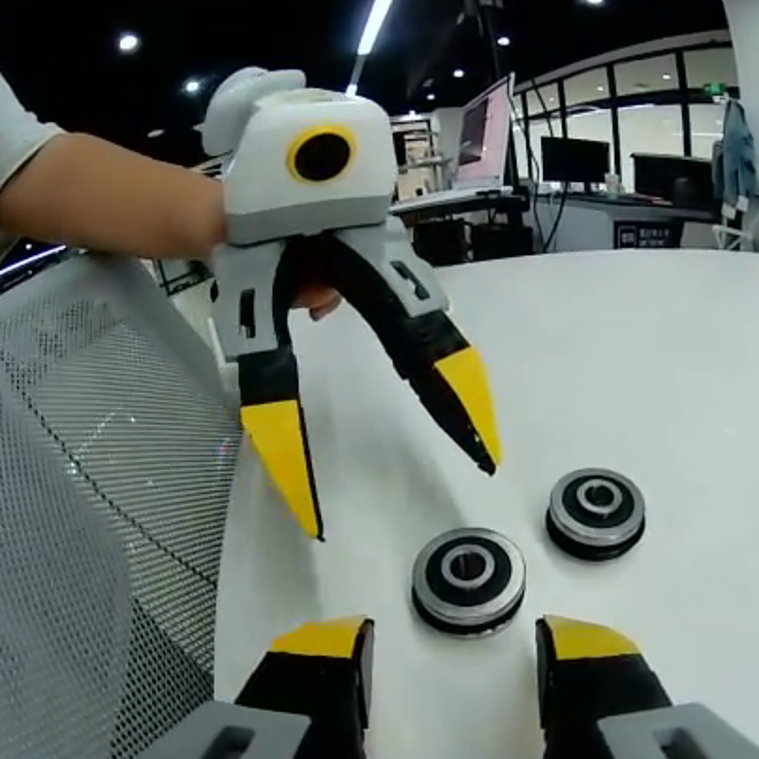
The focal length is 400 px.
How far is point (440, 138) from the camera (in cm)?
397.3
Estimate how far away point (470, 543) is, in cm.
14.8
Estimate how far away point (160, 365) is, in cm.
22.4
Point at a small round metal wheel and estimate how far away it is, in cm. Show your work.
Location: (470, 573)
Edges: (412, 582), (525, 582)
Span in pixels = 525 - 412 = 113 px
Actual span: about 4.1 cm
Depth = focal length * actual span / span in pixels = 400 * 4.1 / 113 = 14.5 cm
